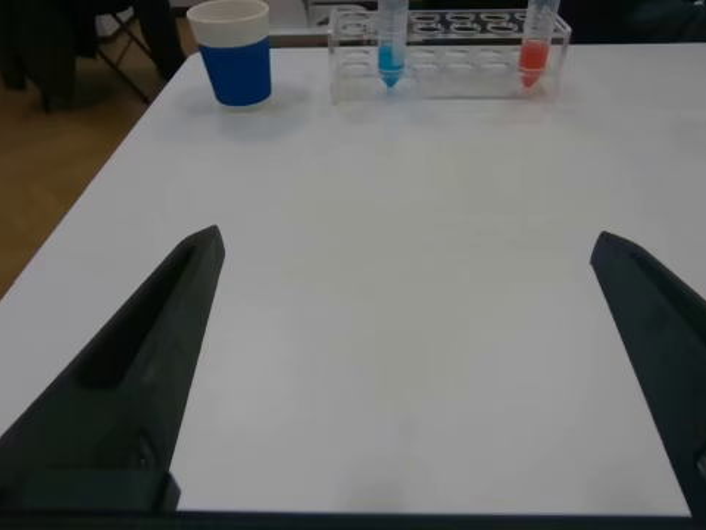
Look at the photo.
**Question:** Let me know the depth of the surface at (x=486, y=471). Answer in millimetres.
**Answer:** roughly 221 millimetres

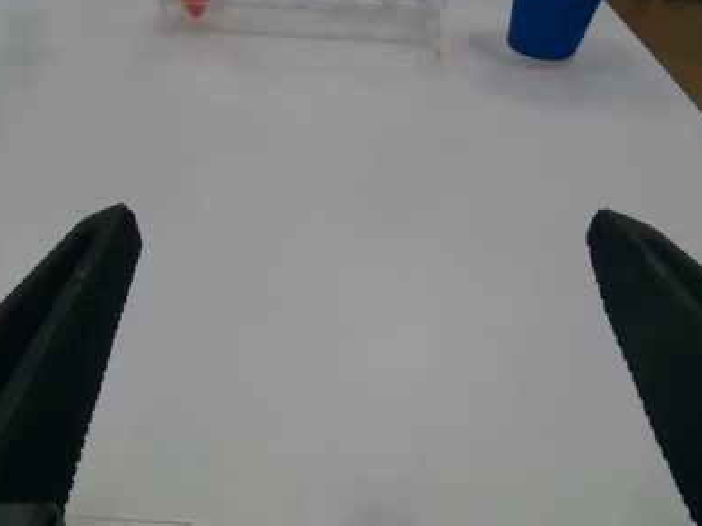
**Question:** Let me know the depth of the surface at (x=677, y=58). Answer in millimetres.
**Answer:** roughly 2247 millimetres

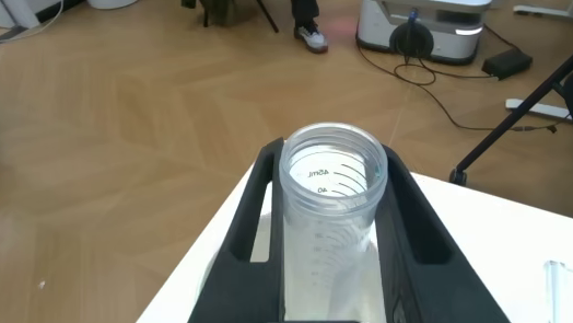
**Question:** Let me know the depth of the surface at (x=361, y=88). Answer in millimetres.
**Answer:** roughly 1559 millimetres

